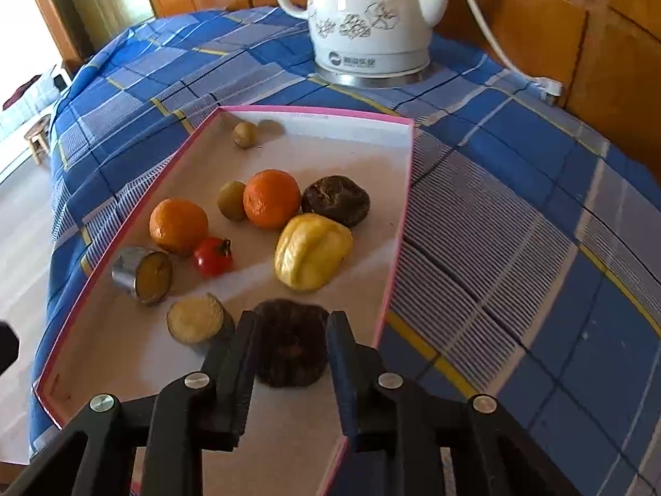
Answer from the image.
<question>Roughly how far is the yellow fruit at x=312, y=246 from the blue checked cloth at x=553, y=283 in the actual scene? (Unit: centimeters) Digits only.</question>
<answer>18</answer>
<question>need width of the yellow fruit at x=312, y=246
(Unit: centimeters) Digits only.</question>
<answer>4</answer>
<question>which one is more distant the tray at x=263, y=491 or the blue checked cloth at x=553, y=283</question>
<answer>blue checked cloth</answer>
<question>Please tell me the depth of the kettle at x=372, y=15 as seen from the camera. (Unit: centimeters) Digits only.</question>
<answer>26</answer>
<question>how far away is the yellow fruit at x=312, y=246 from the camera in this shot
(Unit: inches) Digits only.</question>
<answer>7</answer>
